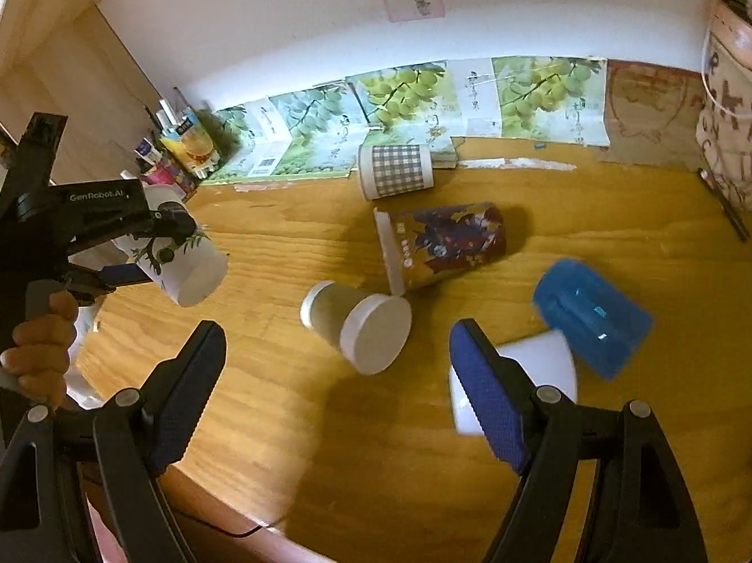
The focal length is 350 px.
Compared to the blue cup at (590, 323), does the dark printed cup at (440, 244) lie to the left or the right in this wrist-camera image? Left.
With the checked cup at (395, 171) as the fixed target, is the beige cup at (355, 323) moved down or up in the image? Up.
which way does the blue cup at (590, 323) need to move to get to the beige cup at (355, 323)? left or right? Left.
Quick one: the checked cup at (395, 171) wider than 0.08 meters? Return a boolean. False
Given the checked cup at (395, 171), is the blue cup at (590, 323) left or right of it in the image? Right.
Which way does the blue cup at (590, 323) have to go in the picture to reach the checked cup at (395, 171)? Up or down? Up.
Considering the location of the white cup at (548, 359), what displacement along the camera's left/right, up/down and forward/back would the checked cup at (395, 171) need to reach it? Right by 0.078 meters, then down by 0.153 meters, then back by 0.190 meters.
